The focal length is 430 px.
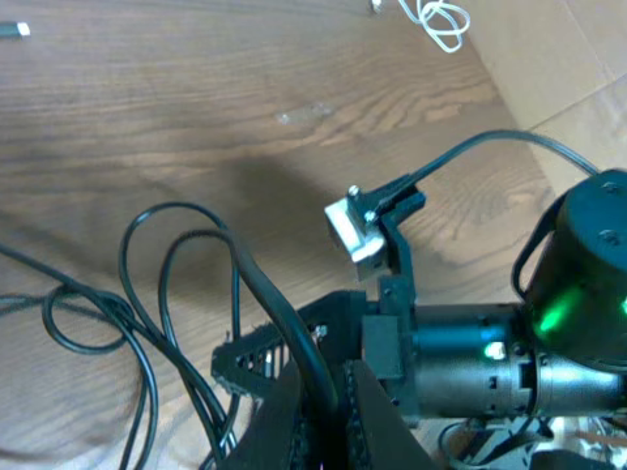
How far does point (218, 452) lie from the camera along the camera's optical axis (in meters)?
0.33

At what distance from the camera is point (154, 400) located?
328mm

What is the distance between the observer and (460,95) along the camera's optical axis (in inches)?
28.79

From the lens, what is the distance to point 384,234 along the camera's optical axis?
0.760ft

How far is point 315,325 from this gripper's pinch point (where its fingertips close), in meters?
0.11

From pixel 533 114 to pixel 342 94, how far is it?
1.431 feet

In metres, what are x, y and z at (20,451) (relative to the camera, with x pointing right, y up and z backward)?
(-0.190, -0.140, -0.278)

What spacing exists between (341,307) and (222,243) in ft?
0.73

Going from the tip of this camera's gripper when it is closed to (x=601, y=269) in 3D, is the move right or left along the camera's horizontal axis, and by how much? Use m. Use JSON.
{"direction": "right", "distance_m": 0.086}

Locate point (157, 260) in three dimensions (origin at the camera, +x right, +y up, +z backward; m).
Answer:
(-0.133, -0.022, -0.366)

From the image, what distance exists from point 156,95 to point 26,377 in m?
0.27

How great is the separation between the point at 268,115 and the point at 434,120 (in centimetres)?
30.3

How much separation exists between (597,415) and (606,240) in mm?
97

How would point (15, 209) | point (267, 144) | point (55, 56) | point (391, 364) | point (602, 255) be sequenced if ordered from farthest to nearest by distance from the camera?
point (267, 144) > point (55, 56) > point (15, 209) > point (391, 364) > point (602, 255)

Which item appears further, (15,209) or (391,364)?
(15,209)

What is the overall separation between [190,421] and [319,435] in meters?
0.30

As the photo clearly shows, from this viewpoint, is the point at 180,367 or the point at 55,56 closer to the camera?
the point at 180,367

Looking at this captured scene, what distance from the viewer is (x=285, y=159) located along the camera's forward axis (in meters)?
0.48

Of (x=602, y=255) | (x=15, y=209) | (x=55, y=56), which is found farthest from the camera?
(x=55, y=56)

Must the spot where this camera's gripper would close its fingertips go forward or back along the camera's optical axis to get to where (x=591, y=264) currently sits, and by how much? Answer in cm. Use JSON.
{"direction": "forward", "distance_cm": 3.3}

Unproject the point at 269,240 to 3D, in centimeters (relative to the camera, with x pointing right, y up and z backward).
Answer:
(-4.4, -0.6, -43.0)

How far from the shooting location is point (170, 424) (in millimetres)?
329

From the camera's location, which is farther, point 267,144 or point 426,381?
point 267,144

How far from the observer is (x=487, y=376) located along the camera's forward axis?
180 millimetres

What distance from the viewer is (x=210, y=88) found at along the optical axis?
45.5 cm

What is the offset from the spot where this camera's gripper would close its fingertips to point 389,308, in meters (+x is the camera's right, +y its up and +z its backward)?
(0.032, 0.001, -0.094)

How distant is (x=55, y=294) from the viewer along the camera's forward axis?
0.32m
